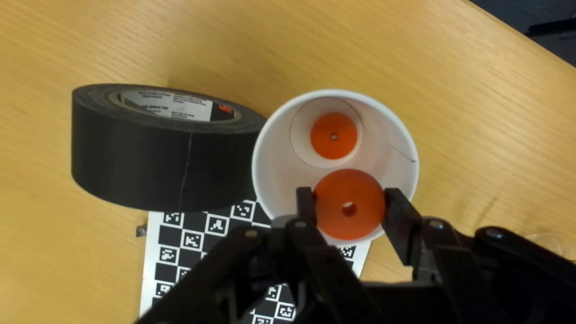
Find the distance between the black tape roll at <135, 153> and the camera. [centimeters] Roughly 16.9 cm
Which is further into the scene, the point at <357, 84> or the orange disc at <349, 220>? The point at <357, 84>
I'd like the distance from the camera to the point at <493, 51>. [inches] Roughly 9.8 in
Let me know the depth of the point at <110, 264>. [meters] Roughly 0.335 m
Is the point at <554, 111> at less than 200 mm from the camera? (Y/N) N
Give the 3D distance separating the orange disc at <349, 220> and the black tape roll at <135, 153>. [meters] Roughly 0.113 m
